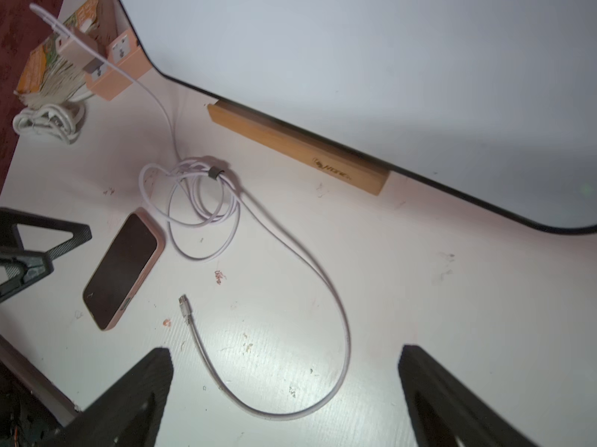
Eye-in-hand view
Check which of the surface at (x=524, y=53) and the surface at (x=484, y=181) is farther from the camera. the surface at (x=484, y=181)
please estimate depth for the surface at (x=192, y=341)
(in millimeters) Roughly is fine. 296 millimeters
How far are the surface at (x=283, y=100) and the surface at (x=188, y=392) from each other, in millimeters? Roughly is fine. 315 millimeters
Camera-to-surface at (x=188, y=392) range, in millimeters? Roughly is fine. 288 millimeters
How far from the camera would you say the surface at (x=164, y=338) is, in millimeters? Roughly is fine. 307 millimeters
How far are the surface at (x=484, y=181) and the surface at (x=192, y=341) from each other, in millimeters? Roughly is fine. 319 millimeters
